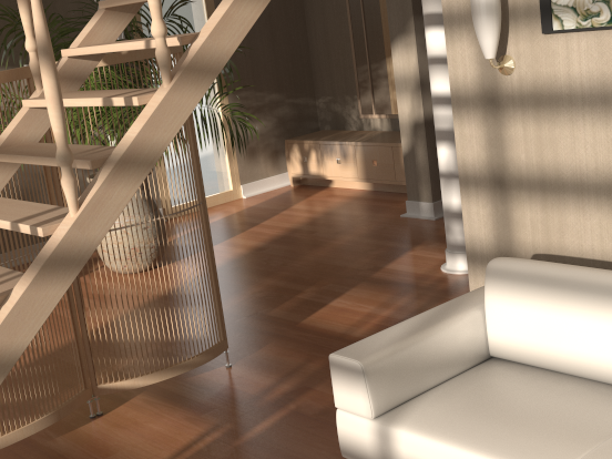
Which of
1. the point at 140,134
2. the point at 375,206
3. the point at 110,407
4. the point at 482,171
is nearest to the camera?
the point at 140,134

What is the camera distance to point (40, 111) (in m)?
3.90

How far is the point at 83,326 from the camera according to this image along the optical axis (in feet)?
14.6

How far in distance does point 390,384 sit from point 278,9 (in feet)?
21.5

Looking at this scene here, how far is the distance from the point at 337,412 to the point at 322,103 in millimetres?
6520

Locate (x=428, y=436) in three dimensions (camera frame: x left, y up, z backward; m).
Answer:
(-0.38, -0.65, -3.13)

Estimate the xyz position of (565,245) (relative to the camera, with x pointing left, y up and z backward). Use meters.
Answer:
(-1.01, -0.06, -3.90)

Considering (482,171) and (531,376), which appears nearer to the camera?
(531,376)

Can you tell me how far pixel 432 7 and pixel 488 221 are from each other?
1993 millimetres

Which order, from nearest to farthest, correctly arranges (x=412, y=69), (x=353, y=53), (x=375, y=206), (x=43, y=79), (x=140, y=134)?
1. (x=43, y=79)
2. (x=140, y=134)
3. (x=412, y=69)
4. (x=375, y=206)
5. (x=353, y=53)

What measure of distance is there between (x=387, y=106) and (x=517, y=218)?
200 inches

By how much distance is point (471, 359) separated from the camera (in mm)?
3597

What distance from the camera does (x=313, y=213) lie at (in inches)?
322

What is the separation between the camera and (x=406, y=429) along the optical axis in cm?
320

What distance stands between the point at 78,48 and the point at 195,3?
16.5 feet

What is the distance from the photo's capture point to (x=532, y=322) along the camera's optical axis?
11.4 feet

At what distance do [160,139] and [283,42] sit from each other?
6371mm

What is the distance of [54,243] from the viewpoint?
299 cm

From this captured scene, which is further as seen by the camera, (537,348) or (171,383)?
(171,383)

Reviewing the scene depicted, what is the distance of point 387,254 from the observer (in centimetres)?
666

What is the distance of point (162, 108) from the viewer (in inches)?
126

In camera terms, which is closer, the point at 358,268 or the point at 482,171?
the point at 482,171

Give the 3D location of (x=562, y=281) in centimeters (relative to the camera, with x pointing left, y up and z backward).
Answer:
(-87, -17, -341)
